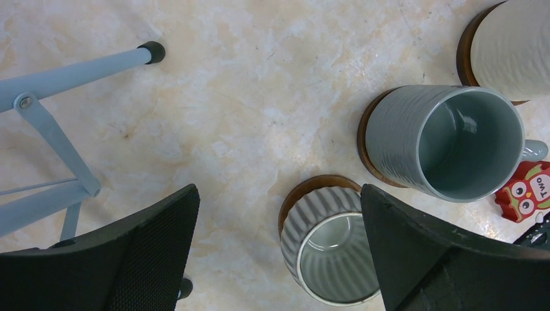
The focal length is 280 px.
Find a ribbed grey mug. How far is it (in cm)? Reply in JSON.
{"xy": [449, 147], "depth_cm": 29.4}
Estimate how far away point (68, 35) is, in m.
0.266
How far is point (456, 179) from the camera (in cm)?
25.9
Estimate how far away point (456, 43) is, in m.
0.299
